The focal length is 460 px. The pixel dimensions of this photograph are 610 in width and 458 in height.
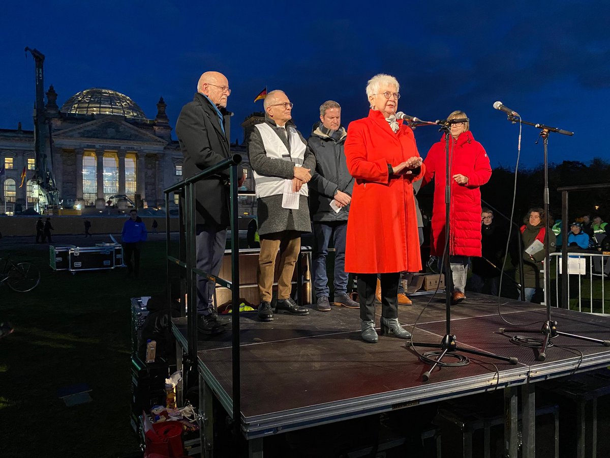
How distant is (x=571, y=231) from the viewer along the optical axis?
1255 centimetres

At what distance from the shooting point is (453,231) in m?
5.29

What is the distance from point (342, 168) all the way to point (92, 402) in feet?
12.3

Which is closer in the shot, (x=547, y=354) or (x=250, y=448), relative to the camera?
(x=250, y=448)

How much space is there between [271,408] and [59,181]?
8080 cm

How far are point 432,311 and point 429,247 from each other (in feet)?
6.18

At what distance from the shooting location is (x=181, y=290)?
449 centimetres

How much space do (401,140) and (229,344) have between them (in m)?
2.21

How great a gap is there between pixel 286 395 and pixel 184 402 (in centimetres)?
170

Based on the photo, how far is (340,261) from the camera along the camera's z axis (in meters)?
5.58

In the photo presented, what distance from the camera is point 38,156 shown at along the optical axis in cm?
5091

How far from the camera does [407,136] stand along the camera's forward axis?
3951 mm

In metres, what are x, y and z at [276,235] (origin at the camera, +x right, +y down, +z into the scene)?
(-0.29, 0.06, 4.68)

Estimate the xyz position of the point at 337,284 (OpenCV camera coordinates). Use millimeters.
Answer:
(390, 673, 5574)

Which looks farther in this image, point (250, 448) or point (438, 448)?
point (438, 448)

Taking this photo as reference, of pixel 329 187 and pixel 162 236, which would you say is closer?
pixel 329 187

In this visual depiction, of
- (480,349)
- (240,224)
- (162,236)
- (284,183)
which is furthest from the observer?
(240,224)

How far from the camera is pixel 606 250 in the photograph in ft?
20.6

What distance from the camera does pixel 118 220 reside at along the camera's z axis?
42031 millimetres

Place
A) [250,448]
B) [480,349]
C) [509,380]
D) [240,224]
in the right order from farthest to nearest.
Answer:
[240,224] → [480,349] → [509,380] → [250,448]

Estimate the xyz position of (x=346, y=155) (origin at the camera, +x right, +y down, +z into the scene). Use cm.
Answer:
(34, -61, 380)

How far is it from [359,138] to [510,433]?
8.02 ft

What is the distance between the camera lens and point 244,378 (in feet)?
9.82
